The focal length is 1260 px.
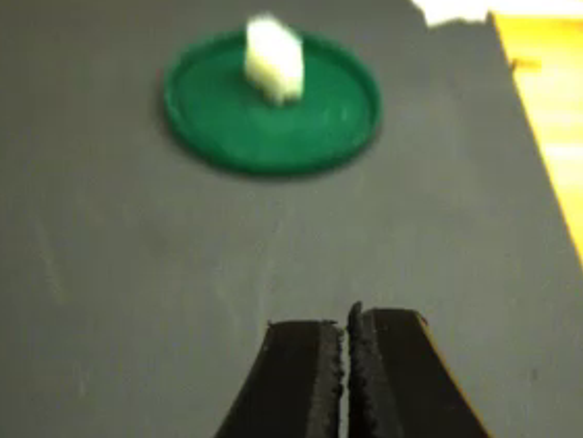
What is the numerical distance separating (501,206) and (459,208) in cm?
1.5

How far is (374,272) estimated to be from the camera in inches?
15.28

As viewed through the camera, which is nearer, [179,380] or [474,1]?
[179,380]

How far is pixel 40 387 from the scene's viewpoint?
338 millimetres

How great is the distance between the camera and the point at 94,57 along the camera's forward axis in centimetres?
46.7

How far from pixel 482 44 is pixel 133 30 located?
0.139 m

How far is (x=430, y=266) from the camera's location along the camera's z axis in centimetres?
39.3

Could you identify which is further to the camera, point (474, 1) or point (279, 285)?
point (474, 1)

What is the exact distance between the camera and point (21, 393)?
33.6 cm

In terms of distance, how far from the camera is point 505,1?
0.539 m

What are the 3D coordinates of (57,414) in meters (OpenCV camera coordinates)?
(-0.061, 0.051, 0.332)

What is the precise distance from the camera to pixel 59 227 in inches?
15.34

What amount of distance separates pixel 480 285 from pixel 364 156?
71 millimetres

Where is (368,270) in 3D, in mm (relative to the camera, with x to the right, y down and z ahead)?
(24, 16, 389)

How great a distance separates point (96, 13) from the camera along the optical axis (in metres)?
0.493

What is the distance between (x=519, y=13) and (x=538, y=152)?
0.103m

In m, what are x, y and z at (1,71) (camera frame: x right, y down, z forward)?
(-0.103, -0.052, 0.453)

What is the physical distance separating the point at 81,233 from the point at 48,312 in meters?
0.036

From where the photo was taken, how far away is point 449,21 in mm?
519

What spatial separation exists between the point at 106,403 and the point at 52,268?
2.22 inches
